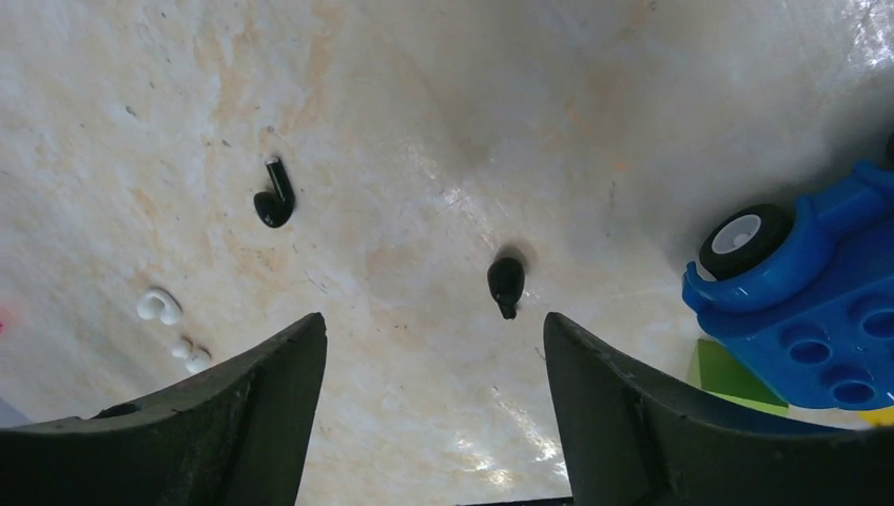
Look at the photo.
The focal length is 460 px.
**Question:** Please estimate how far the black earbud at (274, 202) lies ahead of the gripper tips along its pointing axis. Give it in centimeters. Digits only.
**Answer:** 6.9

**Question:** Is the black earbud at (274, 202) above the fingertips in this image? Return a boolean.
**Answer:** true

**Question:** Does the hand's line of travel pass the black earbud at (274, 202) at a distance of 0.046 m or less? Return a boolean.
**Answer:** false

